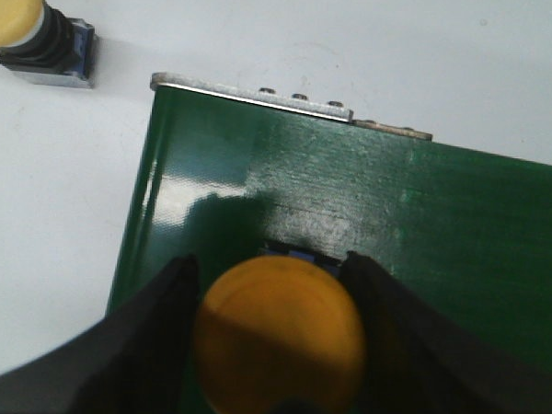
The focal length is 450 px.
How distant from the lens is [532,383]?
2.76 inches

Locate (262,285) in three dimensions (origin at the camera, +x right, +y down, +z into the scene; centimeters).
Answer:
(-0.3, 1.8, 10.5)

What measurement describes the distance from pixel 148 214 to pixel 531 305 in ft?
0.50

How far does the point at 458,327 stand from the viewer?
0.09 metres

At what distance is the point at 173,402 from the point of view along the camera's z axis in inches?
4.06

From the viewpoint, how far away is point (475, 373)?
7.3cm

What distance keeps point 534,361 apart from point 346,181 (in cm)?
9.9

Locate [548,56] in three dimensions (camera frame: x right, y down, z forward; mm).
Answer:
(155, -86, 256)

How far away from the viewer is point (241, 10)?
24.7cm

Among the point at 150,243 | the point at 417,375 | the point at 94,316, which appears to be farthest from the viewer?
the point at 94,316

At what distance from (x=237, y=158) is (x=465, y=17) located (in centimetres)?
17.1

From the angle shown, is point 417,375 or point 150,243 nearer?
point 417,375

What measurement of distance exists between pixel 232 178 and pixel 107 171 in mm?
98

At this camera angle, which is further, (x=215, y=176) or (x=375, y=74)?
(x=375, y=74)

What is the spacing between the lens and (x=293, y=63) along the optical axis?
24.7 centimetres

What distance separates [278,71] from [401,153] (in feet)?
0.33

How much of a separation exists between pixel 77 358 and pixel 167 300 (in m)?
0.03

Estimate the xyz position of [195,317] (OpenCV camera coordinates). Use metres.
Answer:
(-0.019, 0.027, 0.110)

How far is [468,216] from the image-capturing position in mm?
179

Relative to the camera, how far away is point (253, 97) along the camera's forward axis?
0.569 ft

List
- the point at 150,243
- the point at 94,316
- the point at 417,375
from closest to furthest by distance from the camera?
1. the point at 417,375
2. the point at 150,243
3. the point at 94,316

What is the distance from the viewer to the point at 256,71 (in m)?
0.25

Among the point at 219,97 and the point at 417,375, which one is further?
the point at 219,97
